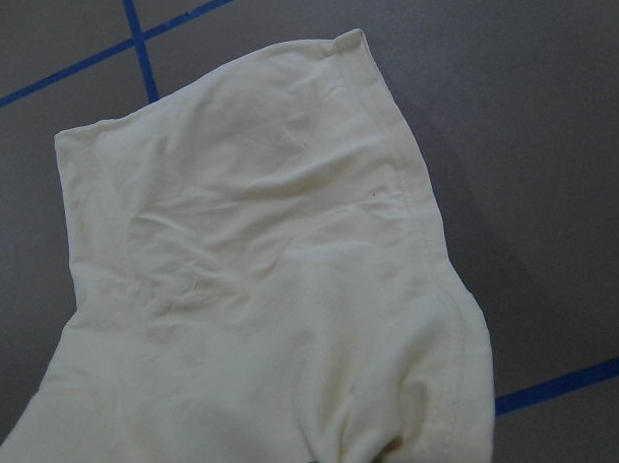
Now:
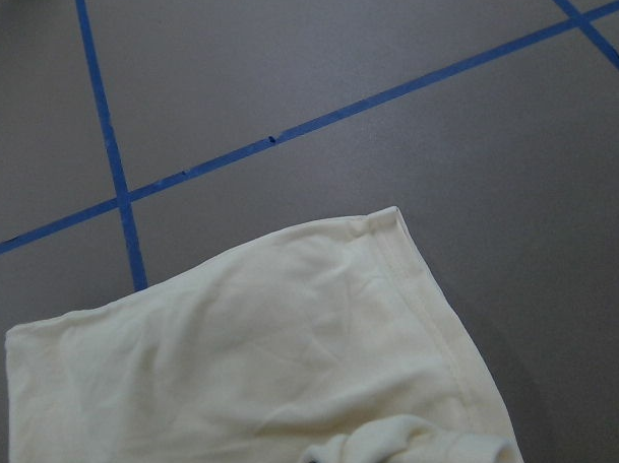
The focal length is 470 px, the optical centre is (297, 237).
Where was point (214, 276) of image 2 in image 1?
[210, 85]
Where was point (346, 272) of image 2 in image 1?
[314, 81]
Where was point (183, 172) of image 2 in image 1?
[186, 13]
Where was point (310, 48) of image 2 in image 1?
out of view
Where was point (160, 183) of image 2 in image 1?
[167, 23]
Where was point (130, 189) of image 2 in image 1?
[143, 30]
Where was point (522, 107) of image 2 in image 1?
out of view
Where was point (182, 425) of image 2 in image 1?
[188, 194]
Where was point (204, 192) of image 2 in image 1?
[204, 28]
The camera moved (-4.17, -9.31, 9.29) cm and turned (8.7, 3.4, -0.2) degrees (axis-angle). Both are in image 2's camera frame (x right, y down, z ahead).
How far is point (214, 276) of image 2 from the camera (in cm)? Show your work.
Match in image 1: (210, 85)
Lens distortion: small
Corrected for the turn = (210, 85) rotated by (-8.7, -3.4, 0.2) degrees = (185, 159)
Parallax in y = 159 − 276 = -117 px
Pixels from centre = 159 − 237 = -78 px
Depth = (focal length × move down − pixels from centre × move ahead) / parallax = (470 × (-9.31) − (-78) × 9.29) / (-117) = (-4375.7 − (-724.62)) / (-117) = -3651.08 / (-117) = 31.2 cm
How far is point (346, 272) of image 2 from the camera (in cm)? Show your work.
Match in image 1: (314, 81)
Lens distortion: small
Corrected for the turn = (314, 81) rotated by (-8.7, -3.4, 0.2) degrees = (286, 157)
Parallax in y = 157 − 272 = -115 px
Pixels from centre = 157 − 237 = -80 px
Depth = (focal length × move down − pixels from centre × move ahead) / parallax = (470 × (-9.31) − (-80) × 9.29) / (-115) = (-4375.7 − (-743.2)) / (-115) = -3632.5 / (-115) = 31.6 cm
